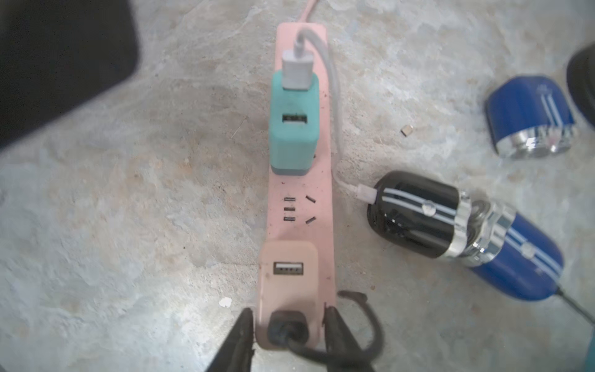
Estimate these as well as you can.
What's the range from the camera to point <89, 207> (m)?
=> 0.169
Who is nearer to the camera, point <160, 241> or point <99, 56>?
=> point <160, 241>
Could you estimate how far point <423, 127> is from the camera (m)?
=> 0.204
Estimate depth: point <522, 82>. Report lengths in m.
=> 0.186
